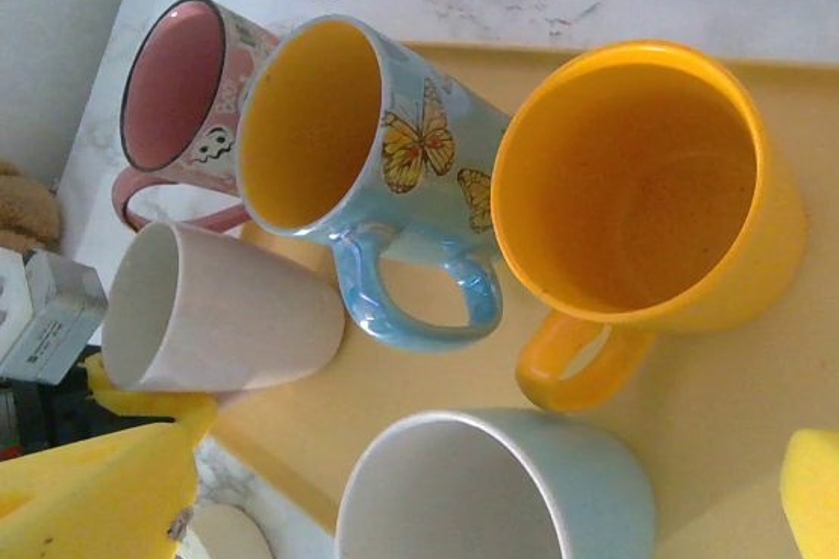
Operator: In a swap of the white mug at (209, 312) and the yellow mug at (647, 214), is the yellow mug at (647, 214)'s trip across the image toward the left or right?
Robot: left
Operator: With left and right reversed by mistake, which of the butterfly mug at (388, 128) or the white mug at (209, 312) would be picked as 'the one on the right'?
Robot: the white mug
Operator: Imagine showing someone this image flipped left-to-right; which object would they see farther right, the yellow mug at (647, 214) or the butterfly mug at (388, 128)?
Robot: the butterfly mug
Operator: If depth is the z coordinate along the optical axis, pointing away from the lens, is the depth of the butterfly mug at (388, 128) higher than that of the pink mug at (197, 59)?
Robot: no
Operator: If the pink mug at (197, 59) were put where the butterfly mug at (388, 128) is and the butterfly mug at (388, 128) where the pink mug at (197, 59) is, would the butterfly mug at (388, 128) be moving toward the camera?
Robot: no
